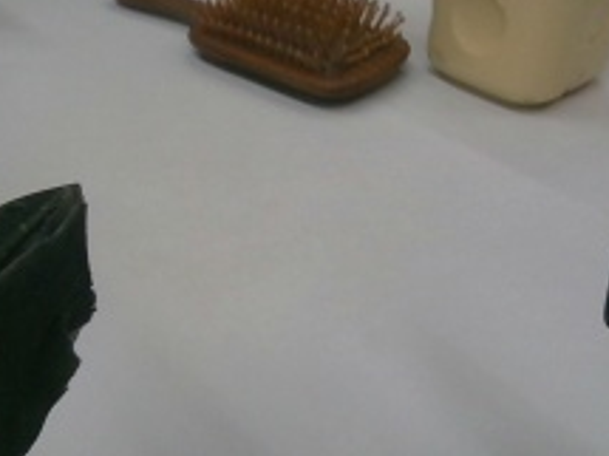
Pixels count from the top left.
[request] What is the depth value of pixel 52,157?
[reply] Approx. 29.0 centimeters.
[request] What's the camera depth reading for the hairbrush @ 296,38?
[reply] Approx. 32.7 centimeters.
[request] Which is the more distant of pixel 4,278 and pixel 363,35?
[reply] Pixel 363,35.
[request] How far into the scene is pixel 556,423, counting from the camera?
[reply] Approx. 18.3 centimeters.
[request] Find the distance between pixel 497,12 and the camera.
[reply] Approx. 29.8 centimeters.
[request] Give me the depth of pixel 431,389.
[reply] Approx. 19.2 centimeters.
